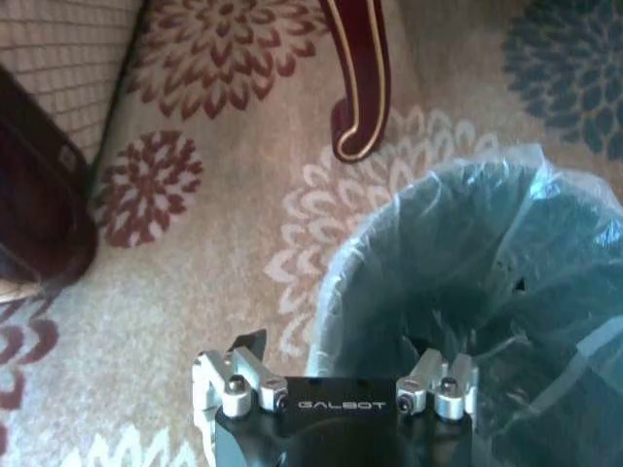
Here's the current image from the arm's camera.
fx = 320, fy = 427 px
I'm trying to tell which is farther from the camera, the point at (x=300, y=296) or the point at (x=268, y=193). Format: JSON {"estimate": "point at (x=268, y=193)"}
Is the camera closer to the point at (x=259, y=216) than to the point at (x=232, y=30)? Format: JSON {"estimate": true}
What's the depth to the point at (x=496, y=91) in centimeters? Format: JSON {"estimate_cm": 59.2}
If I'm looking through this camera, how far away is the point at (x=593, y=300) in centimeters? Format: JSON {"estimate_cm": 23.0}
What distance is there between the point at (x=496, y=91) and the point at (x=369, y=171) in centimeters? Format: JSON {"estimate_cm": 27.4}
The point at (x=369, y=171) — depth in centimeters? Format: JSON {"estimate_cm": 56.1}
